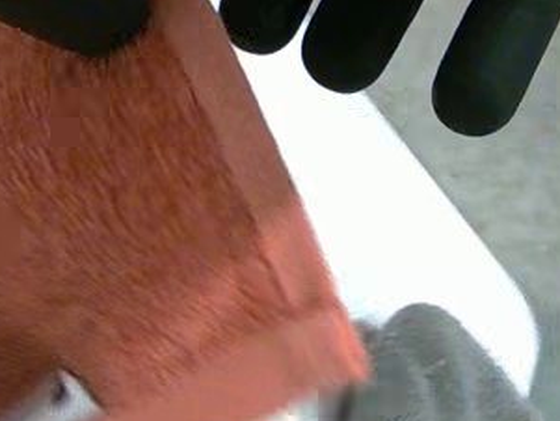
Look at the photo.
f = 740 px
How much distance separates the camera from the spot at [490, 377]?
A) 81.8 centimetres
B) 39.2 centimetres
B)
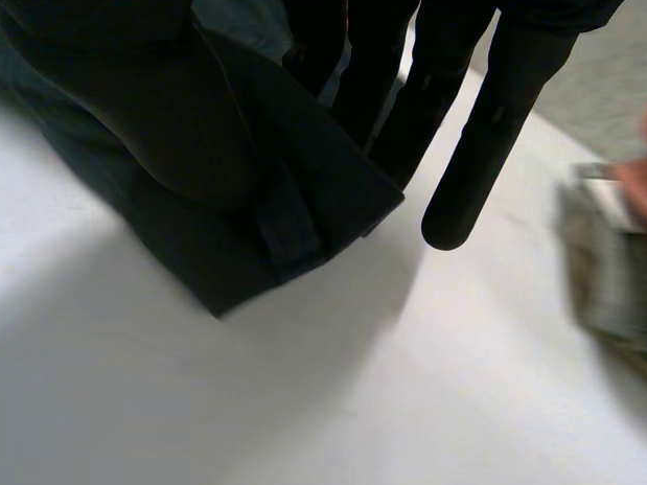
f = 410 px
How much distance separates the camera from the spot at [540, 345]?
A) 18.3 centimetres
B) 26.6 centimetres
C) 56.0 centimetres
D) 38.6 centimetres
A)
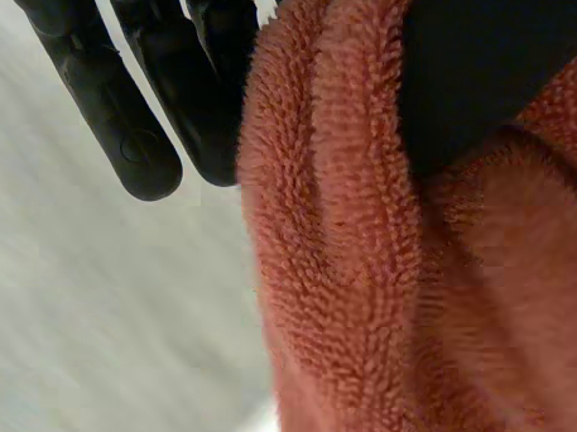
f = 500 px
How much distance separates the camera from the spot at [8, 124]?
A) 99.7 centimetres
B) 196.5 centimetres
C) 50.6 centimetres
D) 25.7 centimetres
C)
